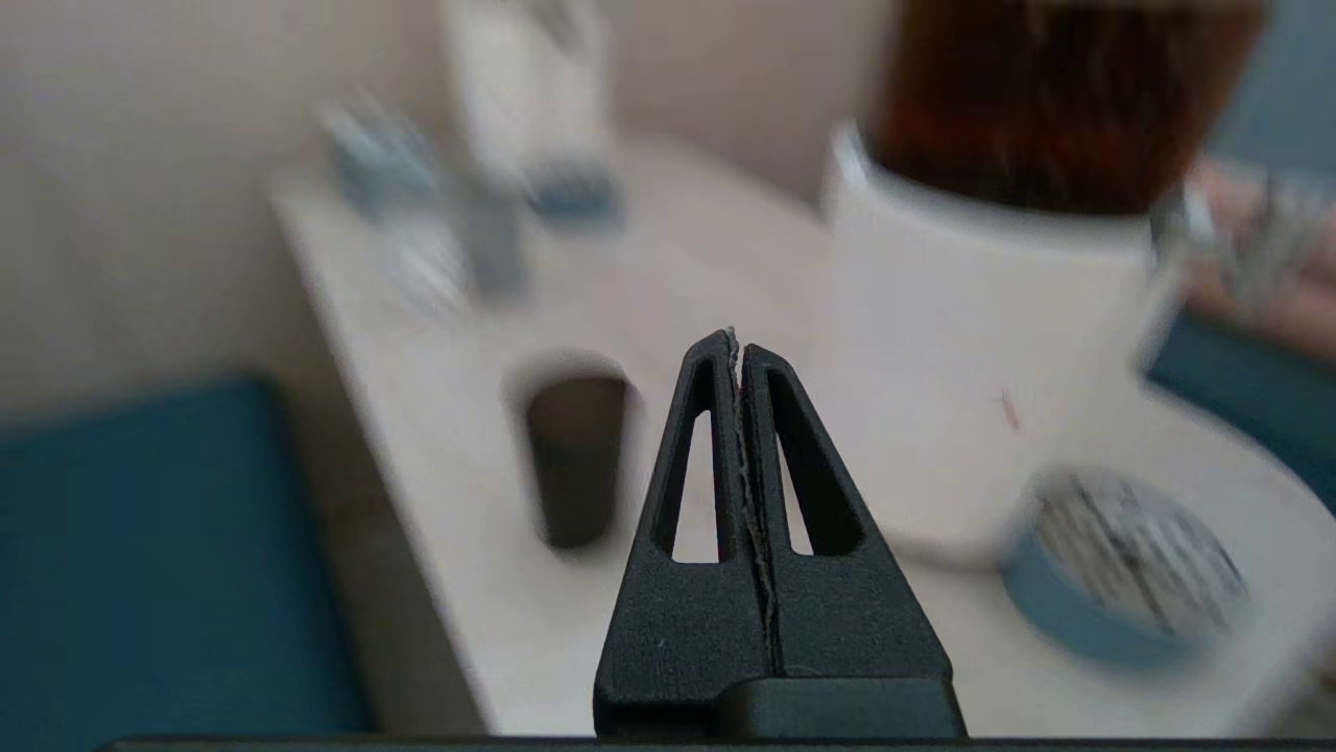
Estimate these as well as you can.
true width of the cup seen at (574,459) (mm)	55
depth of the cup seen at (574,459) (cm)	41
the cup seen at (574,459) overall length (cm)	12
